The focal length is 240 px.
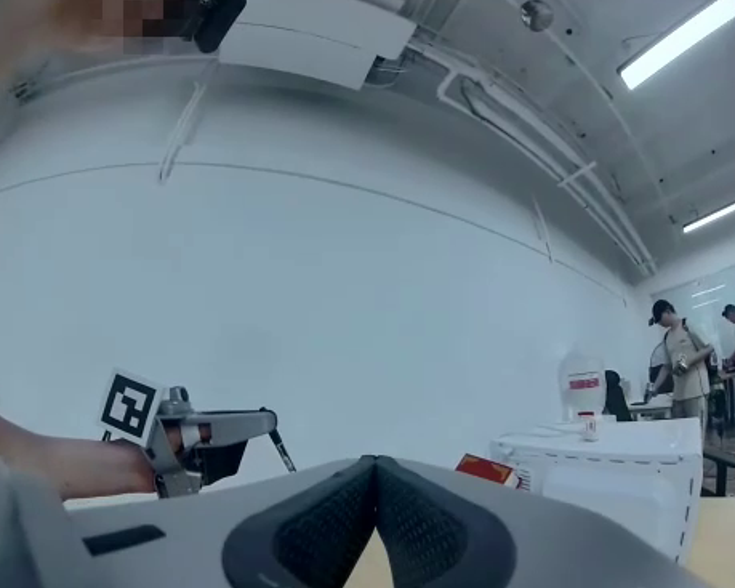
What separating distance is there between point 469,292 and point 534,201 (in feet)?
5.500

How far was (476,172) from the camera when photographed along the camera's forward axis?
1799mm

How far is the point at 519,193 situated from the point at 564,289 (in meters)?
0.976

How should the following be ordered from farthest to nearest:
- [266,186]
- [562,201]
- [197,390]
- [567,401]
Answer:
[562,201] → [567,401] → [266,186] → [197,390]

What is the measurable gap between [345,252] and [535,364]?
4.317ft

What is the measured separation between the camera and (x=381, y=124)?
1.557 meters

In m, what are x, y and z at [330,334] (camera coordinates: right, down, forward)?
(-0.139, 0.148, 0.891)

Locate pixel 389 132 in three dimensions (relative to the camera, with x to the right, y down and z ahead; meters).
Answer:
(0.144, -1.119, 1.553)

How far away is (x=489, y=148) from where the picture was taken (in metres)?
2.117

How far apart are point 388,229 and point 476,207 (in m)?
0.813

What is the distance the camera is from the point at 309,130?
50.41 inches

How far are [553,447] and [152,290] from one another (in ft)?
4.091

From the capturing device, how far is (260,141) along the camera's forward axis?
3.692ft

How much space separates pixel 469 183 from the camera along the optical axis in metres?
1.681

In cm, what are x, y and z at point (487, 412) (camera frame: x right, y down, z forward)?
(59.7, 56.9, 101.6)

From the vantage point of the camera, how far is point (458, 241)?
4.483 ft

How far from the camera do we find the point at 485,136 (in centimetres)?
214.8

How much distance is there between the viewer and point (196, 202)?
89.1 centimetres

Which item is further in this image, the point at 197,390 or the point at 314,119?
the point at 314,119

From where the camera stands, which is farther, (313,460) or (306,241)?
(306,241)

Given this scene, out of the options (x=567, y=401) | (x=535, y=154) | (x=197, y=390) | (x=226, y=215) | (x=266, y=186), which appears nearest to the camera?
(x=197, y=390)

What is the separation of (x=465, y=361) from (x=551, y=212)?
2.267 meters

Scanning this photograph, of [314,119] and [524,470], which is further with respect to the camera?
[314,119]
